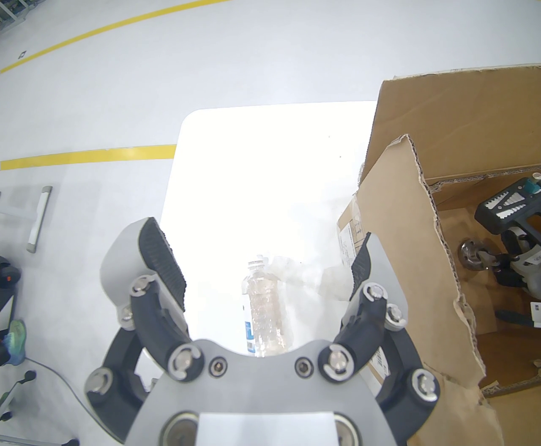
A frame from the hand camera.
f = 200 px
(1) Okay, the point at column 89, row 333 versus the point at column 105, row 199: which one's closer to the camera? Tell me briefly.
Solution: It looks like the point at column 89, row 333 is nearer.
(2) I need to know if the point at column 149, row 17 is closer than 0.8 m to the camera. (yes/no)
Solution: No.
(3) How far does the camera sit from the point at column 69, row 218, in m? Tell me briefly.
Solution: Its depth is about 1.27 m.
